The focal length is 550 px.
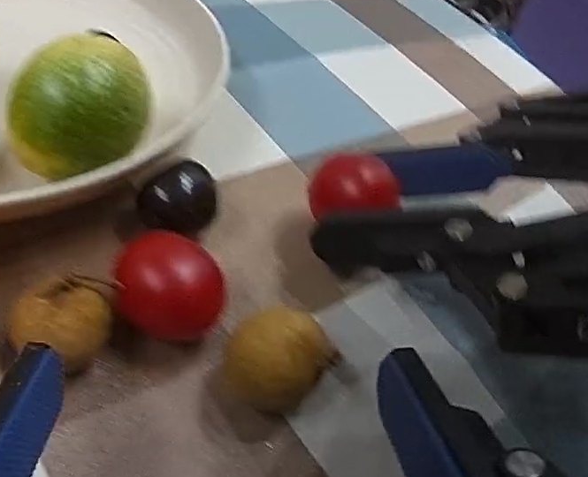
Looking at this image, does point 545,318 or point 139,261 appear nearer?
point 545,318

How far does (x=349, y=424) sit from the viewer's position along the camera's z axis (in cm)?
15.1

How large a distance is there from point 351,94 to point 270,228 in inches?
4.25

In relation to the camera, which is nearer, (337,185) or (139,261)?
(139,261)

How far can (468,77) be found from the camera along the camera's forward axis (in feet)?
1.059

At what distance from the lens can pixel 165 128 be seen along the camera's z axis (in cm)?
20.4

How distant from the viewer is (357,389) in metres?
0.159

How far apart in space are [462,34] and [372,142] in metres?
0.186

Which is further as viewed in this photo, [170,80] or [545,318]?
[170,80]

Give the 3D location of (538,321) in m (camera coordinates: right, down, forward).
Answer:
(0.057, 0.019, 0.115)

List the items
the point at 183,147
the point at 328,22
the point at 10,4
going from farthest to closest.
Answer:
the point at 328,22, the point at 10,4, the point at 183,147

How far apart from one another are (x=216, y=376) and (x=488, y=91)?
0.845 feet

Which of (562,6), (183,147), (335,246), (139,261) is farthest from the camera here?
(562,6)

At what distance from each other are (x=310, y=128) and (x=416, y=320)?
101 millimetres

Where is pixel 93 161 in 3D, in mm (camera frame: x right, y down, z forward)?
(-60, -23, 153)

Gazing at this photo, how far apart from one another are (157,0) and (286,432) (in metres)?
0.211

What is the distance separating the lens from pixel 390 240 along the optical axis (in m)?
0.156

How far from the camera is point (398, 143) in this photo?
0.822 feet

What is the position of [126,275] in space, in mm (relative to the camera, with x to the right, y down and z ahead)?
(-43, 10, 136)

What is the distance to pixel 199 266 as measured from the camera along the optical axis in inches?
5.53

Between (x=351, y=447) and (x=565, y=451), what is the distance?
82mm

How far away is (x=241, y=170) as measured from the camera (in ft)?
0.685

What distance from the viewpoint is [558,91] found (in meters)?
0.355
